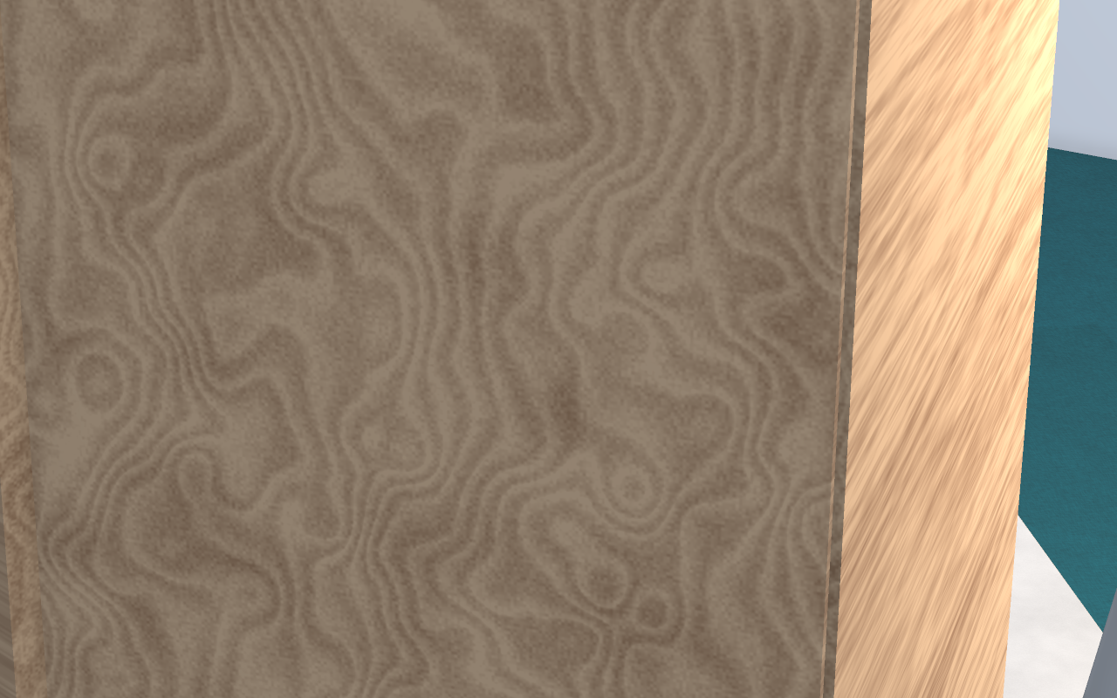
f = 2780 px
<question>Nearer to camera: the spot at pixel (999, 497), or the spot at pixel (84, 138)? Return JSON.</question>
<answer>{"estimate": "spot at pixel (84, 138)"}</answer>
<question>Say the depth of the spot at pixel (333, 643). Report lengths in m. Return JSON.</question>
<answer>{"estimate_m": 0.9}</answer>
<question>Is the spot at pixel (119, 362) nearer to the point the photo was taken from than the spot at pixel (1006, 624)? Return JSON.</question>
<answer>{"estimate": true}</answer>
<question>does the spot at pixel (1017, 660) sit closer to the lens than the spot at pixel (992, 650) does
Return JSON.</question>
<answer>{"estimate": false}</answer>
